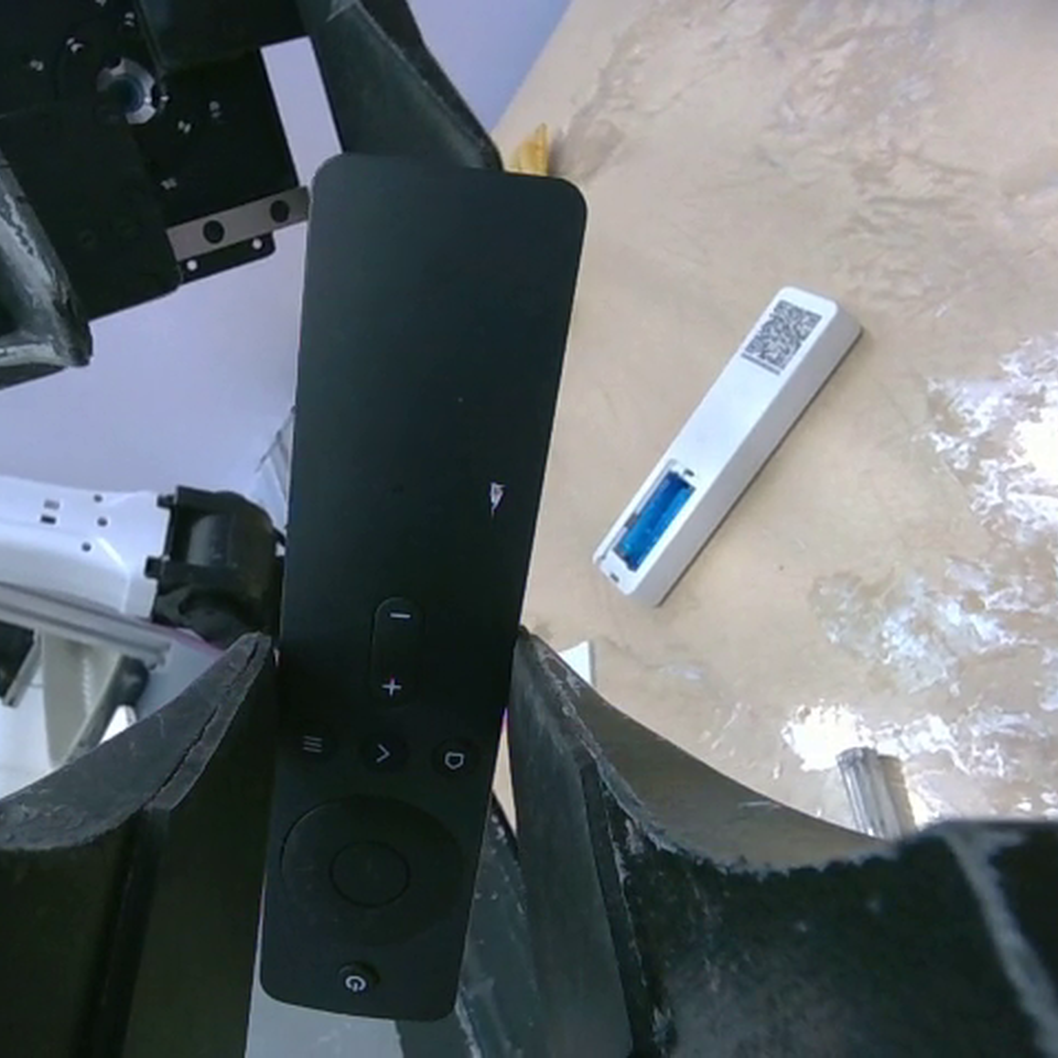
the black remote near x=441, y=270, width 0.037 metres wide.
